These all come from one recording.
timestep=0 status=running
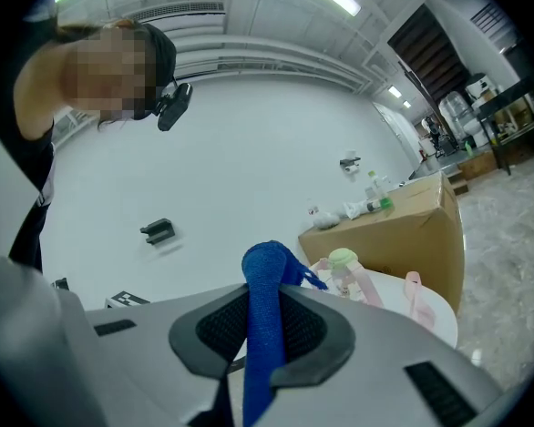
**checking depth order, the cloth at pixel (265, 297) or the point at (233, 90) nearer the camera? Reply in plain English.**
The cloth at pixel (265, 297) sits closer.

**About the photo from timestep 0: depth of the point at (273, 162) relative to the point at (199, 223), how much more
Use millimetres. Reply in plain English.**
About 263 mm further away.

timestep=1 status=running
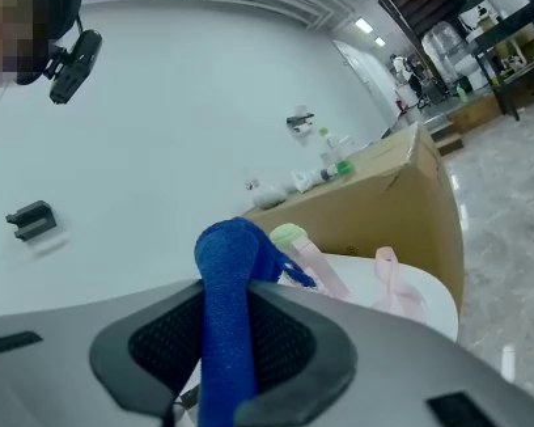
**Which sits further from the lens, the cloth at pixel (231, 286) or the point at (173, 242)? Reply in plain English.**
The point at (173, 242) is farther.

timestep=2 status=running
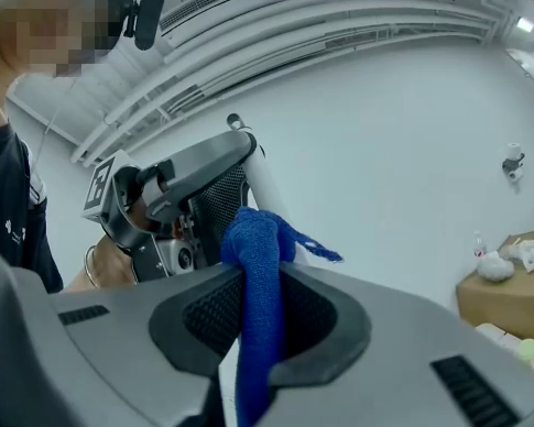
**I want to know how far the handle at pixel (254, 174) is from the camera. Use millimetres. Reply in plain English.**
139 mm.

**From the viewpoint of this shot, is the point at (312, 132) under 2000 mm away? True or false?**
true

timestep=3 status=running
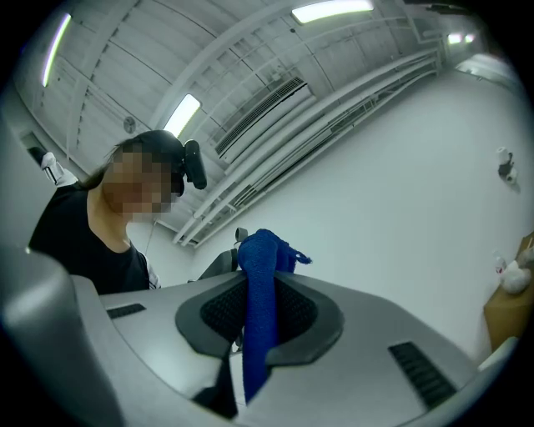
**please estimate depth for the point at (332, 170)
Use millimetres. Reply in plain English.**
The point at (332, 170) sits about 1183 mm away.

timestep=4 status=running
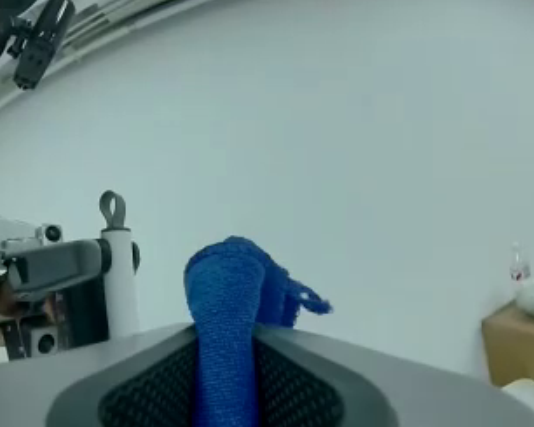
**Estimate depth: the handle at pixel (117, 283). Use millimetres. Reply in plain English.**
Around 165 mm.

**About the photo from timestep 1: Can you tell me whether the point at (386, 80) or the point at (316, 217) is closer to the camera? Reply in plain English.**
It looks like the point at (316, 217) is nearer.

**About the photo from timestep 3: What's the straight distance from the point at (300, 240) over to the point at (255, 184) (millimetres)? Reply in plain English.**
~993 mm

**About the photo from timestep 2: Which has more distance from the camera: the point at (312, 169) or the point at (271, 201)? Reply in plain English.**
Looks like the point at (312, 169).

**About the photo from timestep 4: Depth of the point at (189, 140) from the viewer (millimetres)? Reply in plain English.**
1076 mm or so.

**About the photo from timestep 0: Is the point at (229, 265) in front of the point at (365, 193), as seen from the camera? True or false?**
true

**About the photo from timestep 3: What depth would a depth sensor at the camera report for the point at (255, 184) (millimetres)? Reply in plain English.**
Depth: 1699 mm.

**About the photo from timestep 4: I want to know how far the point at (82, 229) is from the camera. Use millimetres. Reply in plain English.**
It's 1036 mm away.

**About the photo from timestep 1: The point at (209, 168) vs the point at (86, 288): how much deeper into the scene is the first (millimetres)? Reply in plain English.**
I'd say 432 mm.

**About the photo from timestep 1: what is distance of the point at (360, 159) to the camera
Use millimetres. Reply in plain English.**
About 804 mm.

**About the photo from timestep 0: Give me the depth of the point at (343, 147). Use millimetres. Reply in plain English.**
Its depth is about 1423 mm.

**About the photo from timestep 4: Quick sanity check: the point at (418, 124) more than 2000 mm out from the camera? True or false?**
false

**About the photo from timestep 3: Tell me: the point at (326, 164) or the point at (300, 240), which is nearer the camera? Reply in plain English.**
The point at (300, 240), by the look of it.

